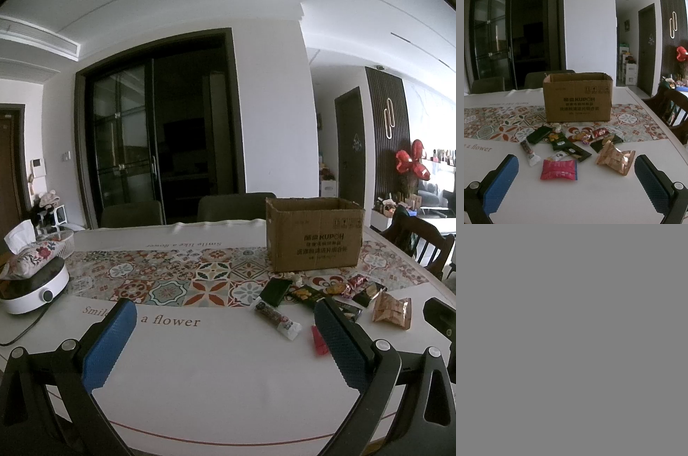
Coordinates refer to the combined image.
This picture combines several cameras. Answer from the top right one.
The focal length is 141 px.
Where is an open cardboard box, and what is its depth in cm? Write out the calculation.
Position in the image: (577, 97)
Opposite edges: (543, 98), (612, 96)
Span in the image = √((612 − 543)² + (98 − 96)²) = 69 px
Actual span ≈ 22.8 cm
Depth = focal length × actual span ÷ span in the image = 141 × 22.8 ÷ 69 = 46.6 cm
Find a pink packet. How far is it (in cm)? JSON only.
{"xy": [558, 169], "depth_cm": 28.7}
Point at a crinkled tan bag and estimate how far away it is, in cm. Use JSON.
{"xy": [614, 158], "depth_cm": 29.9}
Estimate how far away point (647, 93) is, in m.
3.011
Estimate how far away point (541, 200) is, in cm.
23.3
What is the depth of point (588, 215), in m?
0.205
